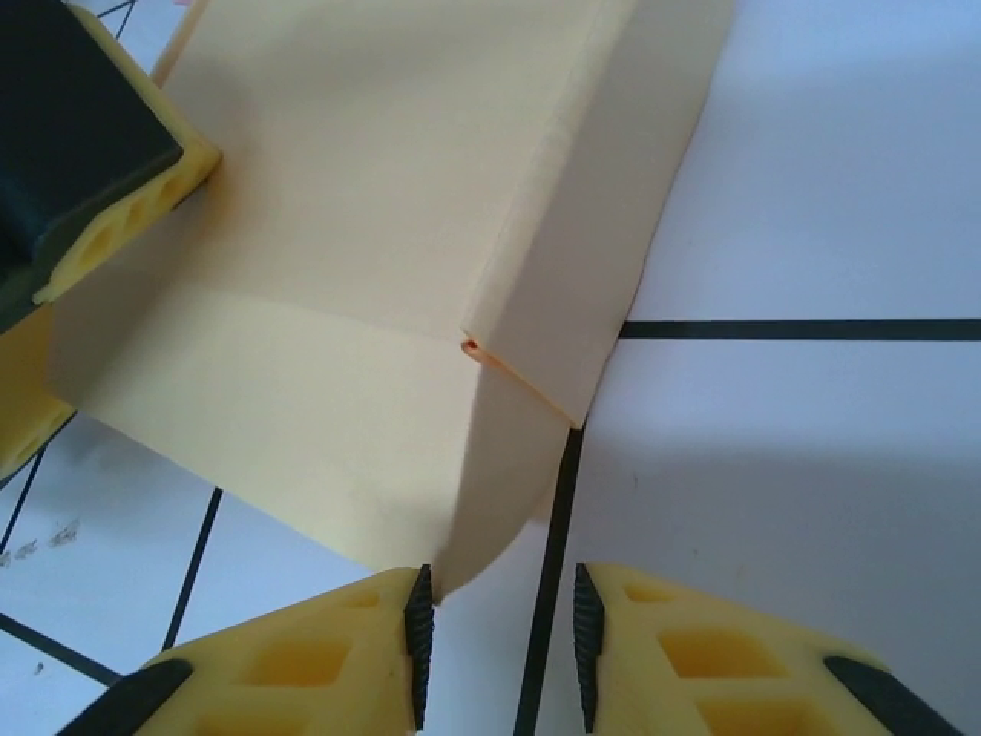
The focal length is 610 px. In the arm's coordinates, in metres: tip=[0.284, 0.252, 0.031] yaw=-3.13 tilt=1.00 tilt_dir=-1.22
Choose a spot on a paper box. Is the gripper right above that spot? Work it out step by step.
Paper box: at (362, 333)
Going straight down, the gripper lands at: (561, 608)
Gap right in the picture ≈ -0.018 m
Gap up in the picture ≈ 0.045 m
Picture right, in the arm's axes = (cos(yaw), sin(yaw)) = (cos(-3.13), sin(-3.13)) = (-1.000, -0.012)
Picture up, in the arm's axes = (-sin(yaw), cos(yaw)) = (0.012, -1.000)
Move = gap right × picture right + gap up × picture up = -0.018 × (-1.000, -0.012) + 0.045 × (0.012, -1.000) = (0.019, -0.045) m
Goal = tip + move = (0.284, 0.252) + (0.019, -0.045) = (0.303, 0.207) m
Distance to move = √(0.019² + (-0.045)²) = 0.049 m
Lined up (within 0.02 m)? 0.049 ≥ 0.02, so no
